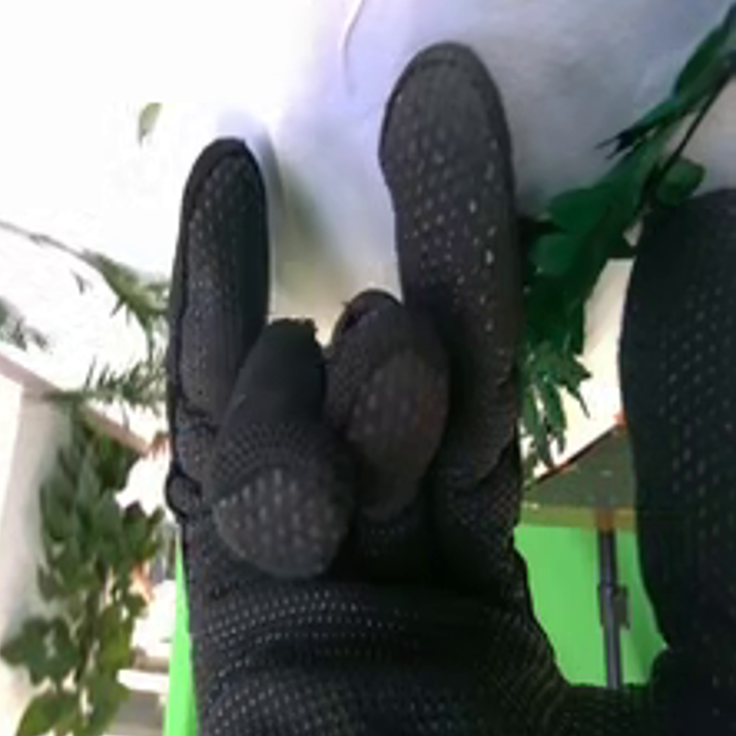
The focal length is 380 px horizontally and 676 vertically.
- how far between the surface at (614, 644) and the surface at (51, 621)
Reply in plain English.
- The distance from the surface at (614, 644) to the surface at (51, 621) is 2.95 meters.
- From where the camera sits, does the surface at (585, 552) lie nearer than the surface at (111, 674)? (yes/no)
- yes
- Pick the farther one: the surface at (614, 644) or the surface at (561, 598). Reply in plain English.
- Of the surface at (614, 644) and the surface at (561, 598), the one farther from the camera is the surface at (561, 598).
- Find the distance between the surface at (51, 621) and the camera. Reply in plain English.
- The range from the camera to the surface at (51, 621) is 2.28 meters.
